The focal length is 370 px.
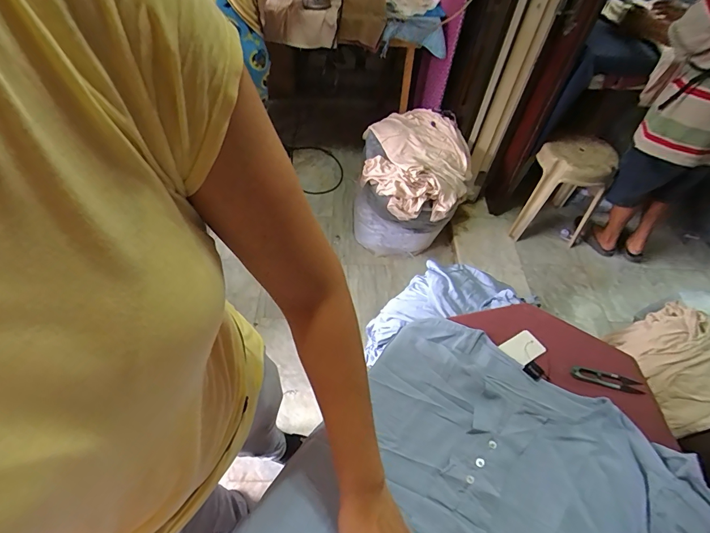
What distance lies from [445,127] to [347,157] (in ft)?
2.301

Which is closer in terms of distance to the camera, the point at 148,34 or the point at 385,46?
the point at 148,34

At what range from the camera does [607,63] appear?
1286 millimetres

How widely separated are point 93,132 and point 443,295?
0.838m

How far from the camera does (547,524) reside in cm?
46.0

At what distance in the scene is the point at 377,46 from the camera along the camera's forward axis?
1.536m

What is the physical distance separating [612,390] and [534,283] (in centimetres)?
118.8

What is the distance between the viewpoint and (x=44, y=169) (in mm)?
174

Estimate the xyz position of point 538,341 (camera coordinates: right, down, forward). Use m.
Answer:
(0.308, 0.126, 0.626)

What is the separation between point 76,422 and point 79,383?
24 millimetres

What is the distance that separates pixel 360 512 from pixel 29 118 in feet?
1.380

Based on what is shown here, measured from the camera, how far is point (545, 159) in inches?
61.09

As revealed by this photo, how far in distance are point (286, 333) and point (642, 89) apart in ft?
5.199

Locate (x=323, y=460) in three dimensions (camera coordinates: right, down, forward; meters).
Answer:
(-0.043, 0.265, 0.511)

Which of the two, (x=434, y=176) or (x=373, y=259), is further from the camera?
(x=373, y=259)

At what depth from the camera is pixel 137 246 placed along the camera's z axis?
0.218 metres

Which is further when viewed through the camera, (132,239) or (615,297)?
(615,297)

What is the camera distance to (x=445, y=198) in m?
1.513

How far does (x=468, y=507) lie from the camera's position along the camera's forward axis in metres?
0.471

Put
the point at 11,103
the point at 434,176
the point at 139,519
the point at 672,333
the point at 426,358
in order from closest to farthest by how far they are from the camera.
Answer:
the point at 11,103 → the point at 139,519 → the point at 426,358 → the point at 672,333 → the point at 434,176

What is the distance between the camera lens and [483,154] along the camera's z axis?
1727 millimetres

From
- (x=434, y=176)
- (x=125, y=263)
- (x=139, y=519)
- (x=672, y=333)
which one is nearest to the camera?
(x=125, y=263)

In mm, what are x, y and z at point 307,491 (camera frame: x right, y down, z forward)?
(-62, 295, 489)
